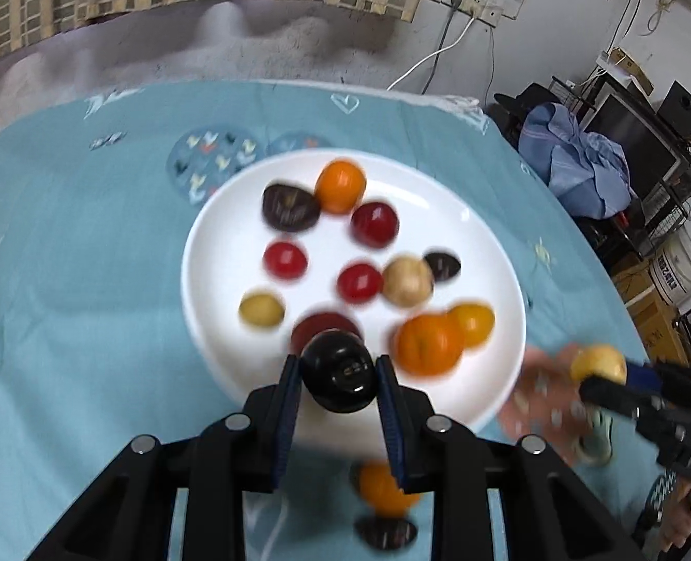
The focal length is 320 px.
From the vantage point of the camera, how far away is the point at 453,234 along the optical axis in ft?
0.92

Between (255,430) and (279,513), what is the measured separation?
4.45 inches

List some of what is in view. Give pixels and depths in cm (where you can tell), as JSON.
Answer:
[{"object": "white bucket", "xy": [679, 275]}, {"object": "shiny black fruit", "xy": [337, 376], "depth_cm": 10.6}, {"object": "white oval plate", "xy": [213, 244], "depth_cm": 20.4}]

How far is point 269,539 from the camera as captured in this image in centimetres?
13.0

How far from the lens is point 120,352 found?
162 millimetres

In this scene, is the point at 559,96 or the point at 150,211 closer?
the point at 150,211

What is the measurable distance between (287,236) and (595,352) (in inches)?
9.02

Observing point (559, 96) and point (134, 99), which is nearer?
point (134, 99)

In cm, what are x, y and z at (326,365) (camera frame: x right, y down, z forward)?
(-0.7, 2.9, 10.7)

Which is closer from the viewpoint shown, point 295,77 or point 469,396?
point 469,396

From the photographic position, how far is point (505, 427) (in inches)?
7.87

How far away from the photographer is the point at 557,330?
26.0 centimetres

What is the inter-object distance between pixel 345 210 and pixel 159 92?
335 mm

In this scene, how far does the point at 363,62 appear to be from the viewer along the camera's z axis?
82.3 centimetres

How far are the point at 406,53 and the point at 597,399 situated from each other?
1.05 metres

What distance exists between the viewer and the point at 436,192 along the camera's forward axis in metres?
0.29

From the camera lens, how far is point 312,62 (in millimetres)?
785

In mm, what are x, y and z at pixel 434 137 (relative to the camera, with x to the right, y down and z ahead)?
(123, -197, 396)
